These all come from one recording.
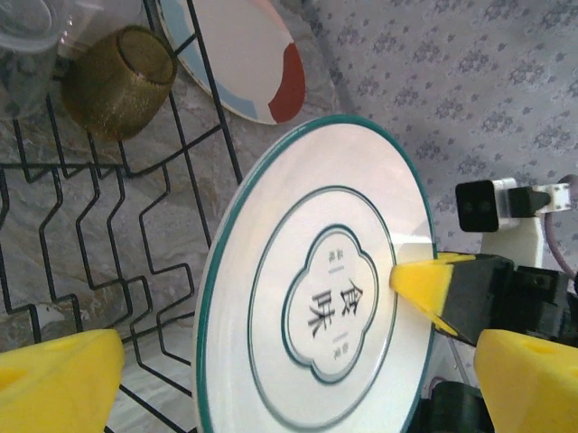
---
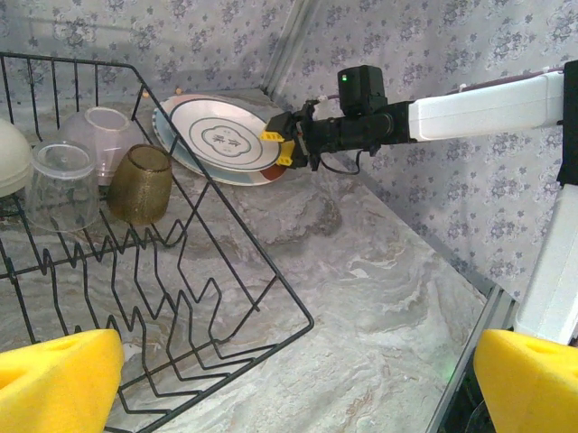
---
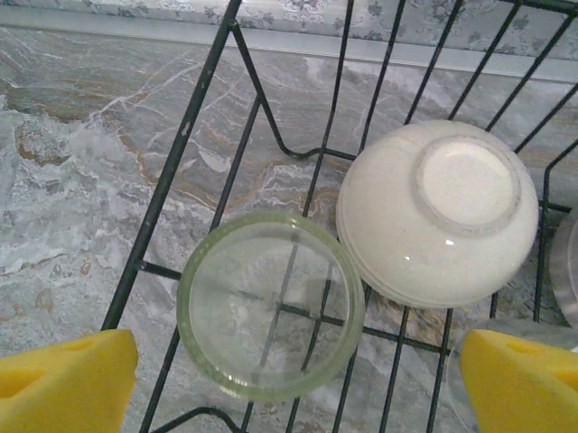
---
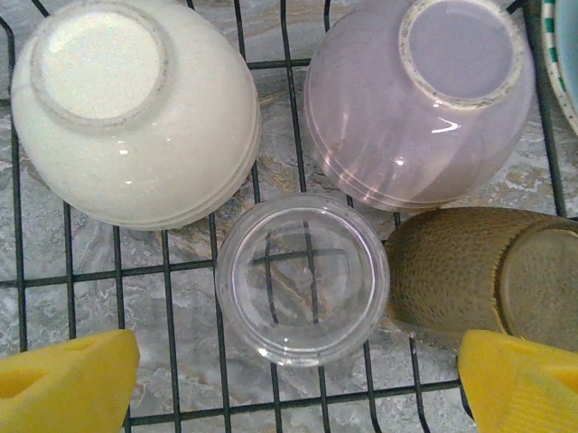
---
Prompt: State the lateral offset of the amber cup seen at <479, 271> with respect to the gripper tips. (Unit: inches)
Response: 2.4 inches to the right

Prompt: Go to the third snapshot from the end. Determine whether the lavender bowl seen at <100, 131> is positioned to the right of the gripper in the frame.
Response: no

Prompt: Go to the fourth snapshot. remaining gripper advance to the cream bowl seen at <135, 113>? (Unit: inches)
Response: 2.5 inches

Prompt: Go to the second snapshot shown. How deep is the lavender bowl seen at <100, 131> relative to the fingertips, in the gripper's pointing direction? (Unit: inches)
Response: 14.2 inches

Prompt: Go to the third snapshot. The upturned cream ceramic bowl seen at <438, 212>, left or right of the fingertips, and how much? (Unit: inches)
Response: 2.6 inches to the right

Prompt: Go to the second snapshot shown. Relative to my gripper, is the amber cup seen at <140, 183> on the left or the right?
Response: left

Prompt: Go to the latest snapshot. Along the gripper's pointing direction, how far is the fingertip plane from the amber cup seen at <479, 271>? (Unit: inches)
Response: 1.3 inches

